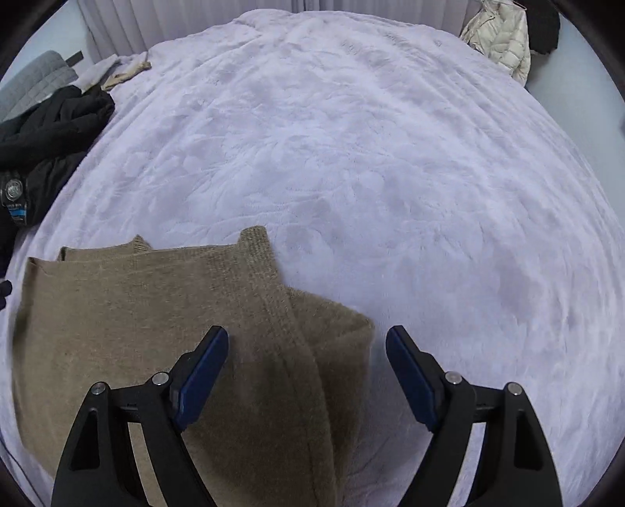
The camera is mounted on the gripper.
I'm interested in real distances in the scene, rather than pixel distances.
Determine the distance from pixel (316, 153) to pixel (164, 269). Use a full sentence.
Pixel (316, 153) and pixel (164, 269) sit about 162 mm from each other.
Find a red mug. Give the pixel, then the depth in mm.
I'd need a view that shows the red mug, and this one doesn't.
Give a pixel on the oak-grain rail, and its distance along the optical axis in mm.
I'd need a view that shows the oak-grain rail, and this one doesn't.
Find the distance between the sweater at (136, 312) and the camera. Use a full sentence.
The range from the camera to the sweater at (136, 312) is 148 mm.
